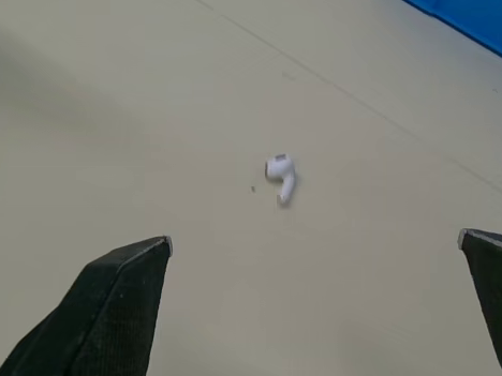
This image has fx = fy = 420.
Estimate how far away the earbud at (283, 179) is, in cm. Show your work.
Real span: about 2.5 cm
Edges: (274, 157), (291, 195)
Apparent span = sqrt((291 - 274)^2 + (195 - 157)^2) = 42 px
Distance = focal length * real span / apparent span = 420 * 2.5 / 42 = 25.0 cm
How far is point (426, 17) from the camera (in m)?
0.457
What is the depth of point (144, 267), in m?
0.085
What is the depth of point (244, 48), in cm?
33.6
